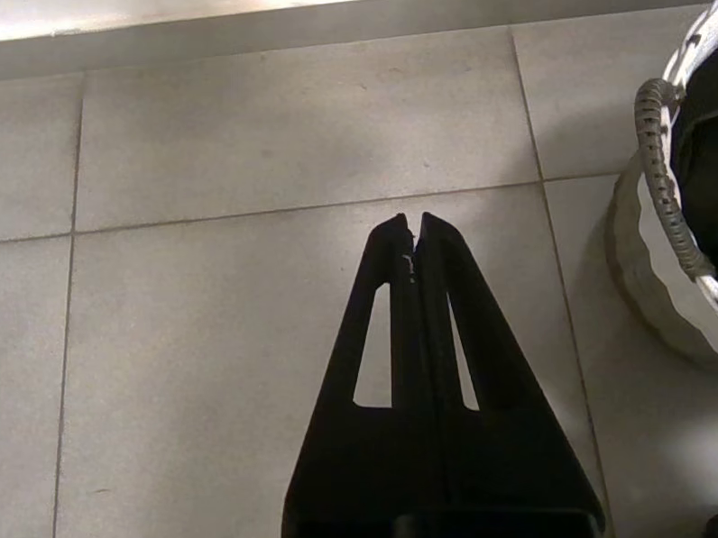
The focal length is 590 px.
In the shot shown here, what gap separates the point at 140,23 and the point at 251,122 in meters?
0.185

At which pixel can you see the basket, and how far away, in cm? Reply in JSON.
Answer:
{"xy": [693, 278], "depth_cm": 38.0}

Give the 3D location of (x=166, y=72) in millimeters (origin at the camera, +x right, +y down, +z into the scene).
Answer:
(-268, -275, 821)

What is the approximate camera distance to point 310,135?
78.1 centimetres

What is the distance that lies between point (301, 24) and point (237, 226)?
28.3 centimetres

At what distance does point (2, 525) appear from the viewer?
0.674 m

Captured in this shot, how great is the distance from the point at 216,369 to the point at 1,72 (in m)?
0.527

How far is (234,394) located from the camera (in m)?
0.696

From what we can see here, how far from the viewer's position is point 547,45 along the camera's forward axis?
2.610ft

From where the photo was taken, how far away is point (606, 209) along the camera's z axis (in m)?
0.726

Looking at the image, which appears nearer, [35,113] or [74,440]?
[74,440]

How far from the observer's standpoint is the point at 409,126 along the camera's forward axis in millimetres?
775

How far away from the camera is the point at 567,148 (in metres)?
0.753

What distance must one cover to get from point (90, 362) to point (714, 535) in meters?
0.715

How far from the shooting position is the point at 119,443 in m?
0.690

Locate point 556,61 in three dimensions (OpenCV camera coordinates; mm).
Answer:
(267, -280, 788)
